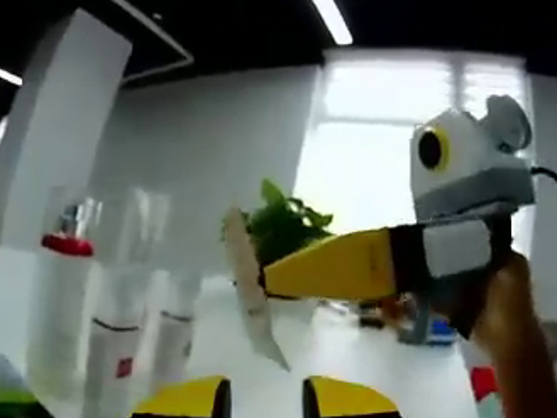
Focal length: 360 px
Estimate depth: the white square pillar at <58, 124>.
The camera sees the white square pillar at <58, 124> at a depth of 244.7 centimetres.
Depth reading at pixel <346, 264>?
From the lens, pixel <346, 264> is about 13.0 centimetres away.
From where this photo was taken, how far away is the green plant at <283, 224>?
The estimated depth of the green plant at <283, 224> from the camera is 104.9 centimetres.
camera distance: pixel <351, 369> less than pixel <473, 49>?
Yes.
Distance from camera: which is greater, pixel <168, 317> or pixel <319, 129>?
Between pixel <168, 317> and pixel <319, 129>, the greater distance from the camera belongs to pixel <319, 129>.
